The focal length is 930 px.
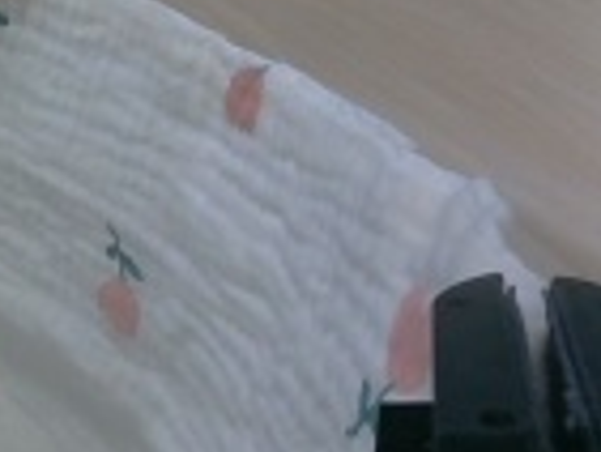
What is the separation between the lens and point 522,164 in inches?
12.99

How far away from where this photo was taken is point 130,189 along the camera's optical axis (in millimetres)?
225

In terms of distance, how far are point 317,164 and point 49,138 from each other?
0.09 m

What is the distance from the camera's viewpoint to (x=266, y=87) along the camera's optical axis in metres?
0.19

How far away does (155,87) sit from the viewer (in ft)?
0.71

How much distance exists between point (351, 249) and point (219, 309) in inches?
1.89

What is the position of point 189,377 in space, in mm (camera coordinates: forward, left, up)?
(214, 24, -35)

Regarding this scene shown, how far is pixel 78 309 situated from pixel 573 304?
16.9 centimetres

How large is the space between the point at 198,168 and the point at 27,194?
63 mm

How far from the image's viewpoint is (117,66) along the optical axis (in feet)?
0.74

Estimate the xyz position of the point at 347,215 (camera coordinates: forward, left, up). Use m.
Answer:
(0.166, -0.009, 0.002)

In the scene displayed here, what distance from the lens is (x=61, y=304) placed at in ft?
0.82

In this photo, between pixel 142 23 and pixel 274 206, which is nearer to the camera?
pixel 274 206

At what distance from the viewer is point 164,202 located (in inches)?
8.54

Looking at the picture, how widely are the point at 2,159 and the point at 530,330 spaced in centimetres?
18.1

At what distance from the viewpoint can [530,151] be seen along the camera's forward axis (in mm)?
334

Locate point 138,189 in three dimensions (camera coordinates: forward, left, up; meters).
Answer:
(0.223, 0.036, 0.008)

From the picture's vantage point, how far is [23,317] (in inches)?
10.25

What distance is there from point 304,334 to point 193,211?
50 millimetres
